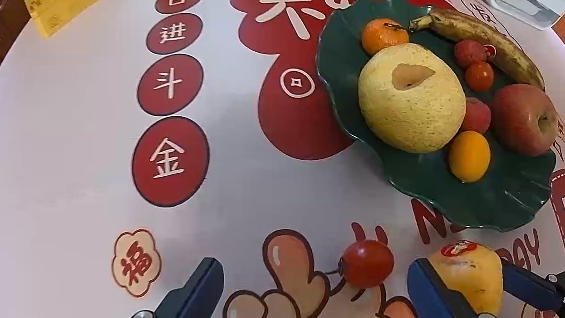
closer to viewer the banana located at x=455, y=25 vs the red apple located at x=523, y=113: the red apple
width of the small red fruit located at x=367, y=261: 2.8 cm
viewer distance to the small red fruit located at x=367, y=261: 13.7 cm
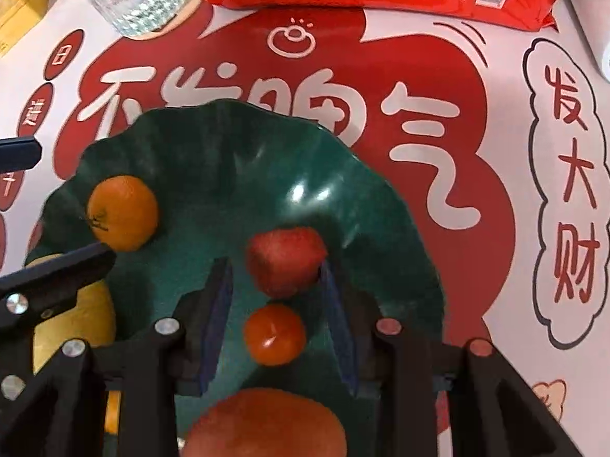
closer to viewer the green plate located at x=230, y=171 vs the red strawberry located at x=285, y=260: the red strawberry
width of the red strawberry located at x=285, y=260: 3.2 cm
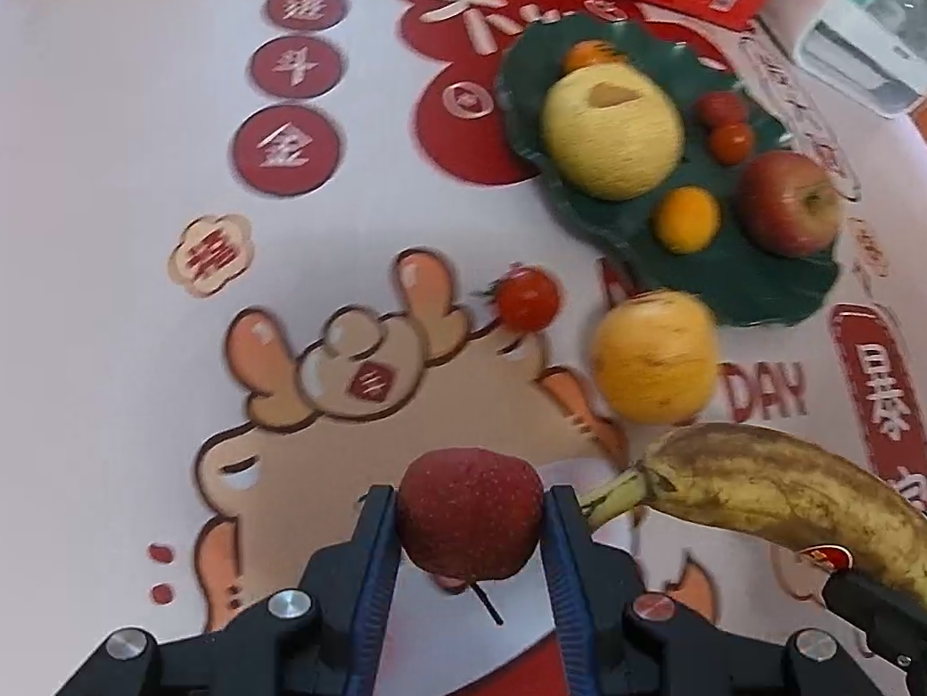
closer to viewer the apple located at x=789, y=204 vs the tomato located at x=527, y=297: the tomato
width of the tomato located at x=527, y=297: 2.6 cm
